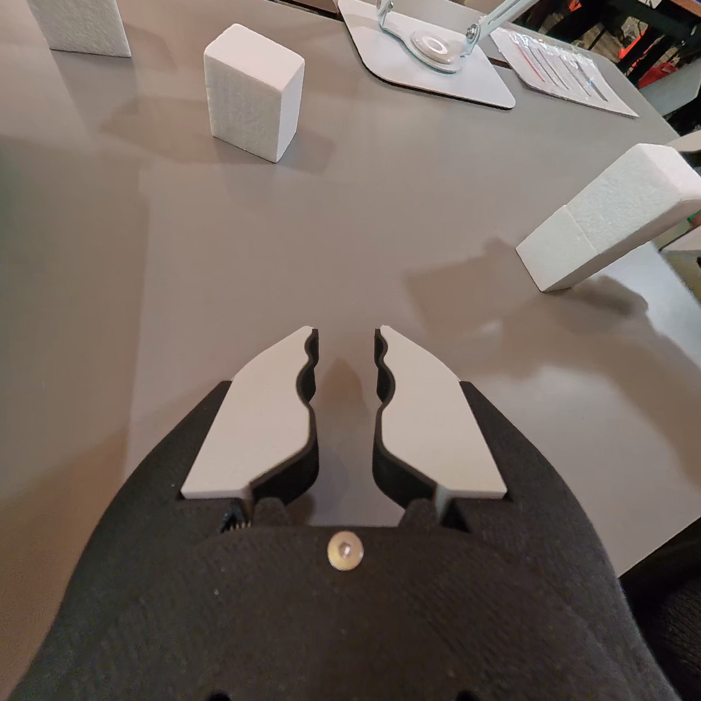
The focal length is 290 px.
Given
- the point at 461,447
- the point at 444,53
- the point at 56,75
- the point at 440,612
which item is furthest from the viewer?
the point at 444,53

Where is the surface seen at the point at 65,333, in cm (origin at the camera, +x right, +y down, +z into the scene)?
(-13.5, -0.8, 14.0)

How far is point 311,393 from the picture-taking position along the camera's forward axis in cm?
10.8

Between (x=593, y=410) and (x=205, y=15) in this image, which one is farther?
(x=205, y=15)

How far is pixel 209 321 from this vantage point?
163 millimetres

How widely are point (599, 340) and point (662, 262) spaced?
20.0 cm

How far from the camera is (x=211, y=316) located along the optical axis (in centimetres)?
16.4

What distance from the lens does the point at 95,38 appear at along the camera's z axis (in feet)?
0.680

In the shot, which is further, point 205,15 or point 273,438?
point 205,15

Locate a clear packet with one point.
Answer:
(561, 72)

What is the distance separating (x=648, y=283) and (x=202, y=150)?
1.470 feet

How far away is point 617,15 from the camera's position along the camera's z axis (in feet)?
5.894

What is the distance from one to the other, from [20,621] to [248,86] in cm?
27.7

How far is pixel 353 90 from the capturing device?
11.77 inches

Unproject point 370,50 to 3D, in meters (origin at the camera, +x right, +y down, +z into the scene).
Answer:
(0.022, -0.341, 0.335)

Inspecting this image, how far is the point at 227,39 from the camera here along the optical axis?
186 mm

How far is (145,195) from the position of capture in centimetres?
18.1
